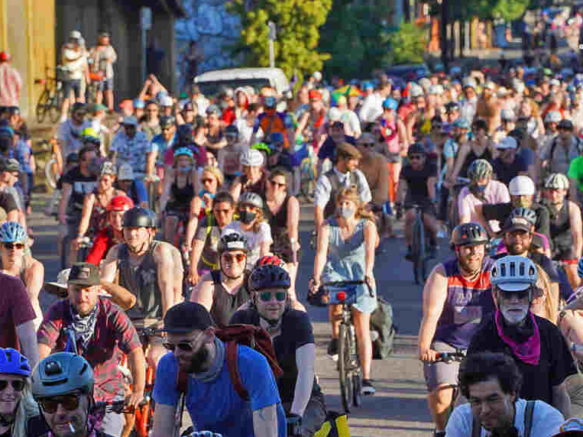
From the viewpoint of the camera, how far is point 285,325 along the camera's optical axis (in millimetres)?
11649

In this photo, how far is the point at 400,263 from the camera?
28.5 metres

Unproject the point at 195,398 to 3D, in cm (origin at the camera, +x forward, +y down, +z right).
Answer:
(984, 82, -44)

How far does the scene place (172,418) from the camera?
9.76 meters

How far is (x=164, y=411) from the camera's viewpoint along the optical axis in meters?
9.75

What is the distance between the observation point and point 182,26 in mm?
77899

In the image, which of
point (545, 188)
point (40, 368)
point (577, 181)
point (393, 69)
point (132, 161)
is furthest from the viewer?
point (393, 69)

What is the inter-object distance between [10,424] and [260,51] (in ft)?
172

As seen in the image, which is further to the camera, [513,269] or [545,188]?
[545,188]

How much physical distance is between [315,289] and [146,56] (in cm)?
4566

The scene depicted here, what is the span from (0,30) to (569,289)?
33.3m

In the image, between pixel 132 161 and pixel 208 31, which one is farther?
pixel 208 31

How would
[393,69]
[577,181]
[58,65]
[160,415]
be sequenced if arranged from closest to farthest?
[160,415], [577,181], [58,65], [393,69]

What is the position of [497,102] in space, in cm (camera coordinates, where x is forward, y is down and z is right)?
(3145, -167, 297)

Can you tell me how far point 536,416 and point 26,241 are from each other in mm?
6917

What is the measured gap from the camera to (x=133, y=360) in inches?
482

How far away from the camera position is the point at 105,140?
37.9 meters

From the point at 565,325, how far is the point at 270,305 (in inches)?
88.4

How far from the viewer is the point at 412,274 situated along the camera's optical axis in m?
27.0

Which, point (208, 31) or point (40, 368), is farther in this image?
point (208, 31)

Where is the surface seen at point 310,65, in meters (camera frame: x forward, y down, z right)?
(62.09, -4.38, 0.54)

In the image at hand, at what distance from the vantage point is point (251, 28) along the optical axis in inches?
2413

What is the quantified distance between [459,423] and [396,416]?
8.59 m
